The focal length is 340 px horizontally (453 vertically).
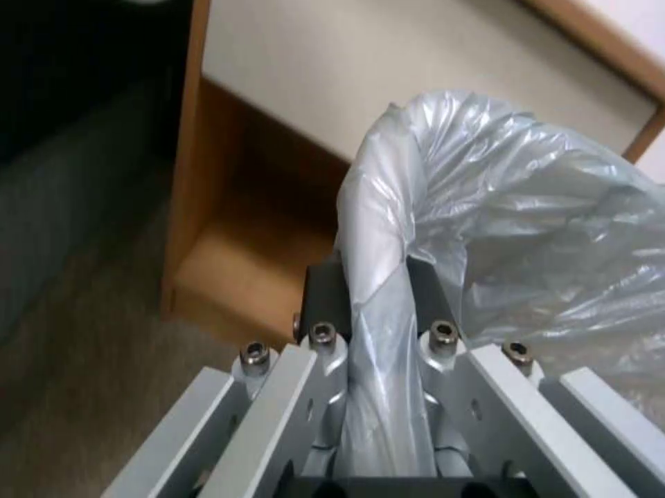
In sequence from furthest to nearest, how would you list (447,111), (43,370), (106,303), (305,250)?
(305,250) > (106,303) > (43,370) > (447,111)

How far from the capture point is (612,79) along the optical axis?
0.856ft

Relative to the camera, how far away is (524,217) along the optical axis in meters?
0.142

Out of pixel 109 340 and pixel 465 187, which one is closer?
pixel 465 187

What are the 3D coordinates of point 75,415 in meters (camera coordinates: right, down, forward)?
(-0.272, 0.132, 0.350)

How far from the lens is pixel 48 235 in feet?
1.237

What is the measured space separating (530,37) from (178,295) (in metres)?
0.431

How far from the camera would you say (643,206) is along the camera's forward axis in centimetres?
13.7

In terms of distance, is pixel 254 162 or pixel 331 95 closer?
pixel 331 95

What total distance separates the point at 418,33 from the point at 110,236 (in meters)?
0.454

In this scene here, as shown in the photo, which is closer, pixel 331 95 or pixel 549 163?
pixel 549 163

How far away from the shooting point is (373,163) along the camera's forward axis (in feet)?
0.375

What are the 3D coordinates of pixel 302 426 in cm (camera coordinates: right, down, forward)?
(-0.7, 3.1, 7.9)

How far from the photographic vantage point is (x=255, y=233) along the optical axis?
1.722 ft

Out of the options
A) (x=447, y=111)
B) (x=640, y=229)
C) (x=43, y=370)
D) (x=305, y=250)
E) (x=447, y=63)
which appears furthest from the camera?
(x=305, y=250)

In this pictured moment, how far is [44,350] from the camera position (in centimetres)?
36.9

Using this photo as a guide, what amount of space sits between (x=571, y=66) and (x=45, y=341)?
0.555m

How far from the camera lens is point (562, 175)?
0.129 m

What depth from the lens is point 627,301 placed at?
0.523 feet

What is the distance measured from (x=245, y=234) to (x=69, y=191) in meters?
0.217

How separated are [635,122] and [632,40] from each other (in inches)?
2.39

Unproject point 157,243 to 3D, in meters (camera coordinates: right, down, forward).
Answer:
(-0.264, -0.006, 0.503)
